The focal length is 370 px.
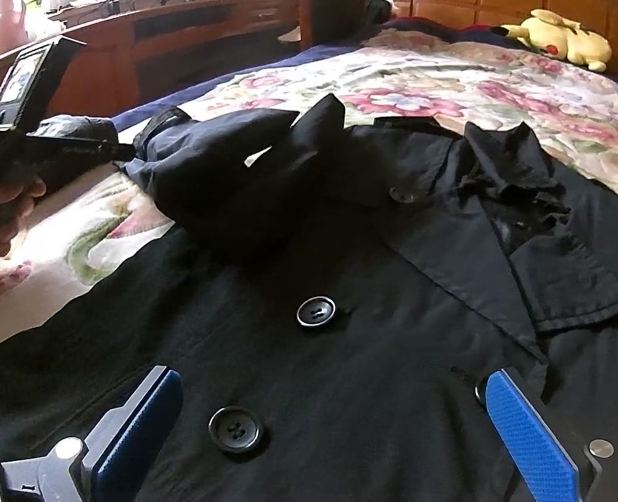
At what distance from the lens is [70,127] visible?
0.393 m

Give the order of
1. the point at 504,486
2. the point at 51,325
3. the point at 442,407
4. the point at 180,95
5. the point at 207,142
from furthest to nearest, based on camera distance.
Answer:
1. the point at 180,95
2. the point at 207,142
3. the point at 51,325
4. the point at 442,407
5. the point at 504,486

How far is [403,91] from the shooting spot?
63.3 cm

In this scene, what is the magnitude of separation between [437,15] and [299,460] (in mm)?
1774

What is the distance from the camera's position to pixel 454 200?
0.296m

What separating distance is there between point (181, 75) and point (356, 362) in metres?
1.399

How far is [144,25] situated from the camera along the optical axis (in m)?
0.997

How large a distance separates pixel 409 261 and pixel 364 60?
0.848 metres

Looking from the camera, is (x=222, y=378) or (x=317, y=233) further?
(x=317, y=233)

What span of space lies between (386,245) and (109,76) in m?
1.135

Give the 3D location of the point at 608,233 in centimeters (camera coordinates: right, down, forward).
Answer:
(25.5, -1.8, 24.3)

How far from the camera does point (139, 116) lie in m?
0.586

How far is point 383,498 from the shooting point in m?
0.118

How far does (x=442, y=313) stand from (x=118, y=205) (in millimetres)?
312

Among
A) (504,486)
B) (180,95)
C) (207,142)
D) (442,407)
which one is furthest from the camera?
(180,95)

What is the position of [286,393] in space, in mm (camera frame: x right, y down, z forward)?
(-11, 66, 164)

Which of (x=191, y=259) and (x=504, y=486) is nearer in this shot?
(x=504, y=486)

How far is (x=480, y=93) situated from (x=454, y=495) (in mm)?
738

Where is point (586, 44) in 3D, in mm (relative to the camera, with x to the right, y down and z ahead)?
(997, -779, 926)

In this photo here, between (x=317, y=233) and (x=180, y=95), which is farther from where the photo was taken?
(x=180, y=95)

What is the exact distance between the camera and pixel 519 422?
0.080m

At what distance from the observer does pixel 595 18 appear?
3.193ft

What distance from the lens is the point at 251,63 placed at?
1479mm
